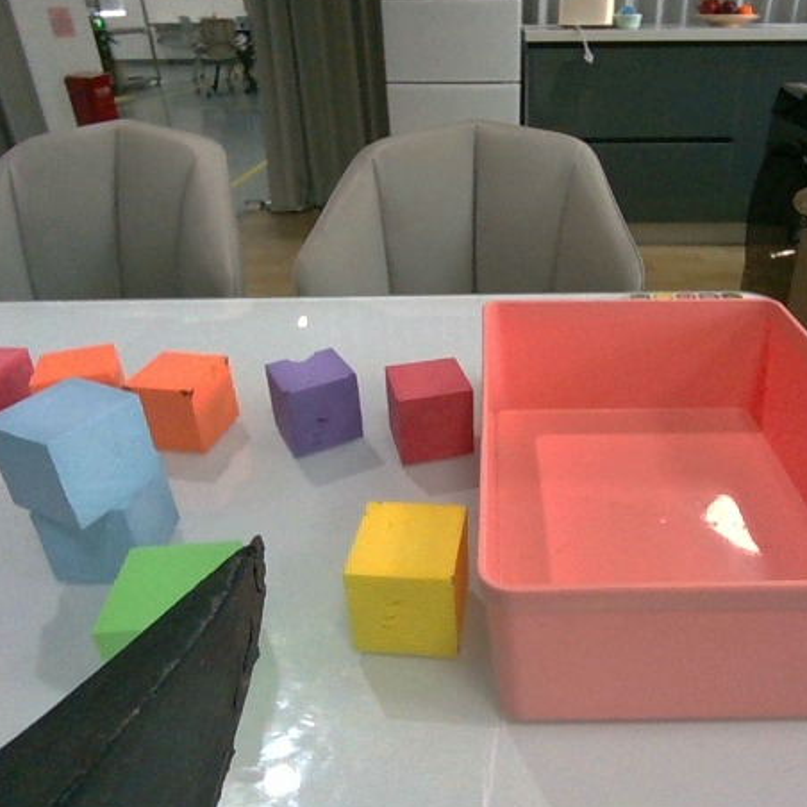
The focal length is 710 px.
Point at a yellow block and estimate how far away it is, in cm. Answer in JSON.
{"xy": [409, 575], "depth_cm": 37.3}
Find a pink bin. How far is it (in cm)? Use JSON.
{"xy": [740, 629], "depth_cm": 32.1}
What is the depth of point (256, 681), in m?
0.395
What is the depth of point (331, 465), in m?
0.574
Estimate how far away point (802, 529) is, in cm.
48.9
